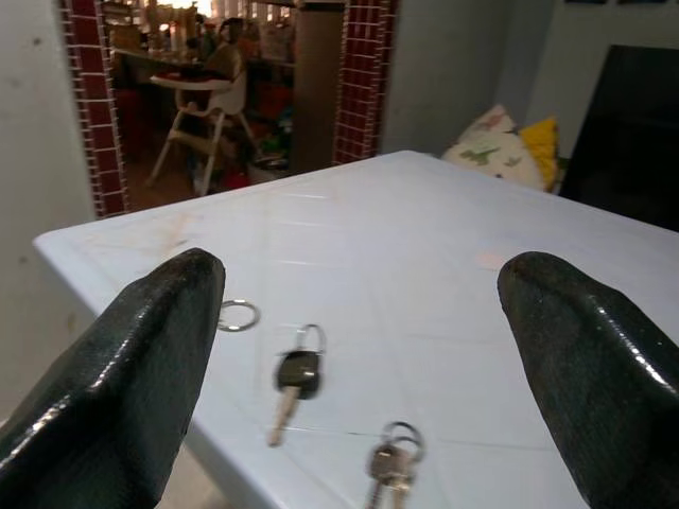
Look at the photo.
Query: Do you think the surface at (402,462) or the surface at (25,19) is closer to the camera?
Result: the surface at (402,462)
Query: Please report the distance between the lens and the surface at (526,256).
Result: 9.8 cm
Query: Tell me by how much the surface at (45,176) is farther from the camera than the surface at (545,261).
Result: 77.6 cm
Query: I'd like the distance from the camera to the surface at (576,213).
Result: 82.2 cm
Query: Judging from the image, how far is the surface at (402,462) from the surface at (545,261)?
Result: 21.3 cm
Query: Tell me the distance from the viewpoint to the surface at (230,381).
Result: 31.0 cm
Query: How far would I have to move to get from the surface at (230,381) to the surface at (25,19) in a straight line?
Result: 85.1 cm
